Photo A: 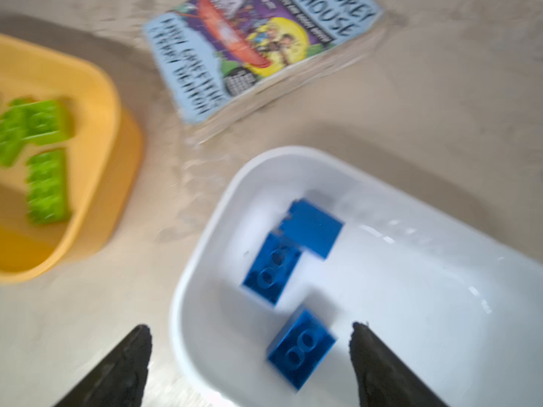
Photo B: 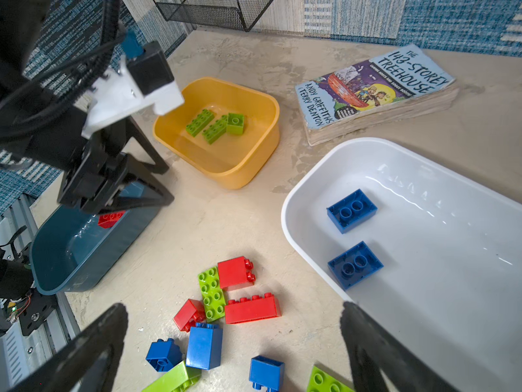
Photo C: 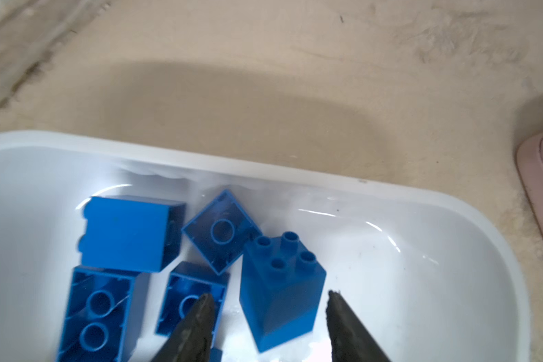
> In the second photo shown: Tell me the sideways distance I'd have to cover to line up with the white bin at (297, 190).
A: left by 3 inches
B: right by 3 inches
B: right by 3 inches
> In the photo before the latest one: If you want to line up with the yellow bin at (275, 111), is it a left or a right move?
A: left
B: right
B: right
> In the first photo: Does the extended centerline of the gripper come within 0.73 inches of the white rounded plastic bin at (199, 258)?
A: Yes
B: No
B: No
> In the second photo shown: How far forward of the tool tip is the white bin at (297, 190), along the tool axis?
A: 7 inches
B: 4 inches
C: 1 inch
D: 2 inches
A: 7 inches
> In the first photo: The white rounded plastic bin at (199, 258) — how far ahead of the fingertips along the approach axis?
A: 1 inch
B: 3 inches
B: 3 inches
